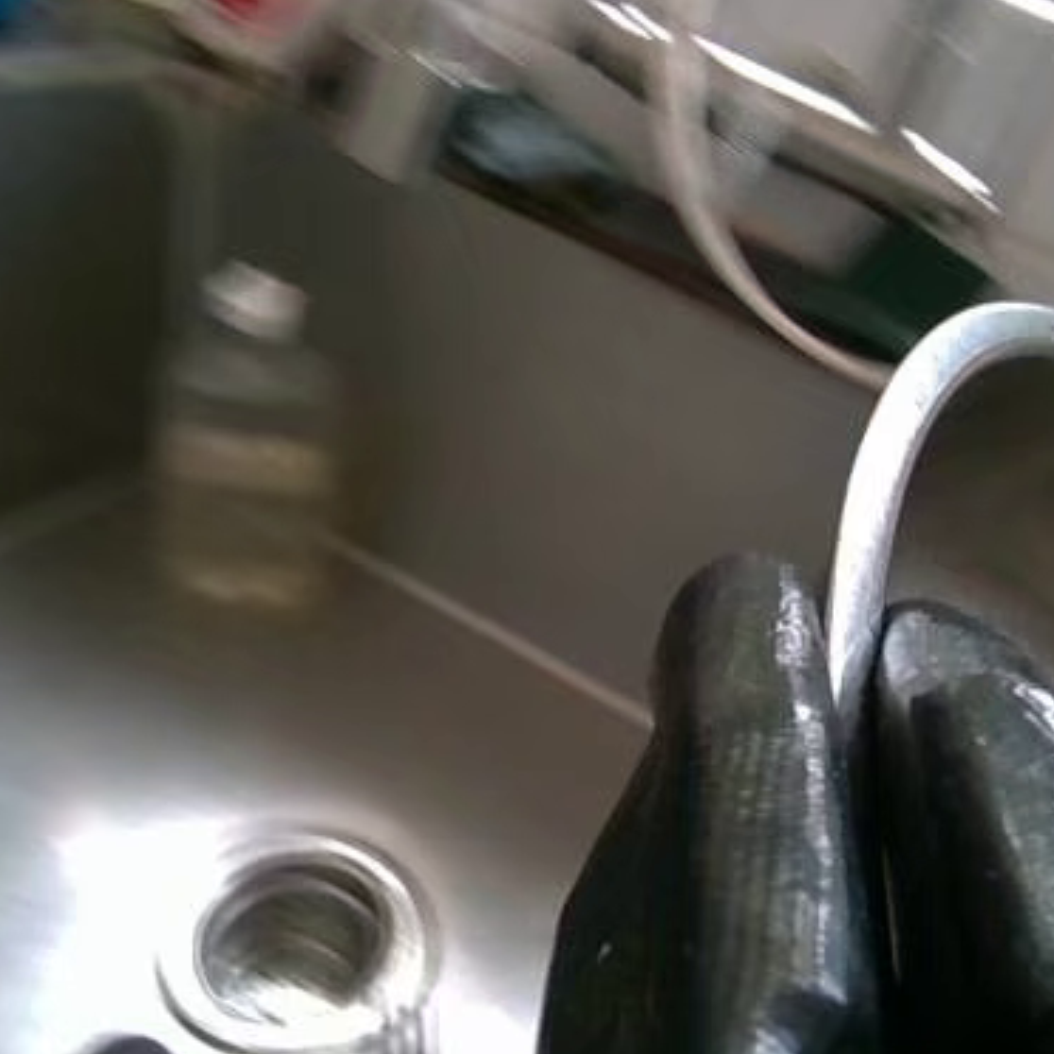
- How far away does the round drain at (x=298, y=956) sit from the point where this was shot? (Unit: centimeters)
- 45 cm
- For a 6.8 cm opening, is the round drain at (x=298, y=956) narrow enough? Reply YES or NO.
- NO
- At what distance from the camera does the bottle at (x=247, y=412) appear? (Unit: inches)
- 20 in
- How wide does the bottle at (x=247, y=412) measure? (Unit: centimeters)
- 8 cm
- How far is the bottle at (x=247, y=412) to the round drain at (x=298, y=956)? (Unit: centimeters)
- 24 cm
